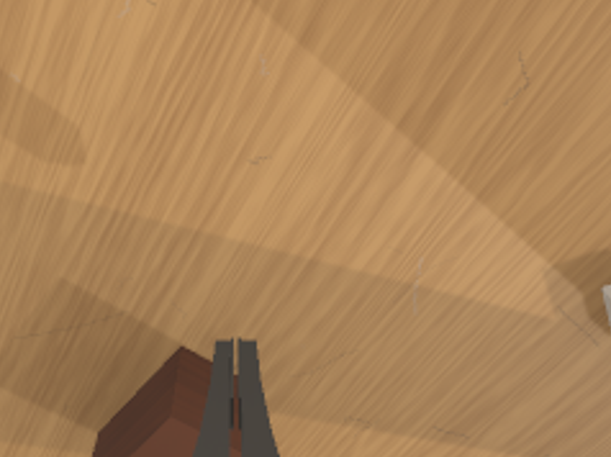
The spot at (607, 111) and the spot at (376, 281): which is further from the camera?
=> the spot at (376, 281)
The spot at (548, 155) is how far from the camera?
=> about 16.7 centimeters
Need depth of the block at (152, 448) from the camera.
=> about 17.8 centimeters
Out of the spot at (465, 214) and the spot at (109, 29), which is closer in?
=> the spot at (109, 29)
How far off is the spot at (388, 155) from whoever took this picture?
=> about 16.3 centimeters
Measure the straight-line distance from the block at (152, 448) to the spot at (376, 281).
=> about 8.7 centimeters
